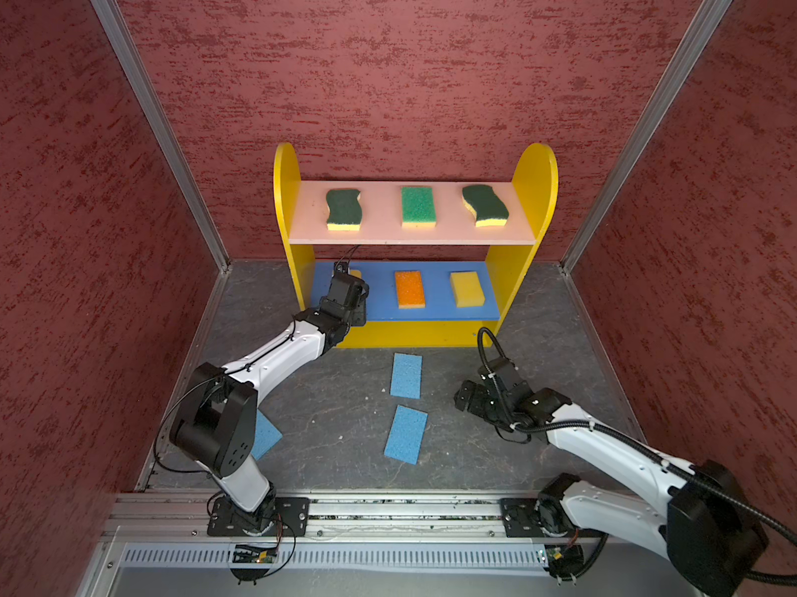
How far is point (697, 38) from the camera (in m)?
0.741
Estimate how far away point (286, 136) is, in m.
0.924
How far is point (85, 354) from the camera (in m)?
0.692
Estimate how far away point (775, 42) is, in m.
0.615
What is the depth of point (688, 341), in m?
0.790
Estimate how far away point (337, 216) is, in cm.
72.0
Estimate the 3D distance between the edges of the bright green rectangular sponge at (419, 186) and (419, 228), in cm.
11.1
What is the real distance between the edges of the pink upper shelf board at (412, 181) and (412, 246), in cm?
16.5
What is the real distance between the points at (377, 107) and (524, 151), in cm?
35.9
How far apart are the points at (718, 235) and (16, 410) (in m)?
1.286
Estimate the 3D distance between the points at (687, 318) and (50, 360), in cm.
125.2
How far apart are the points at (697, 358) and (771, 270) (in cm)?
23.0
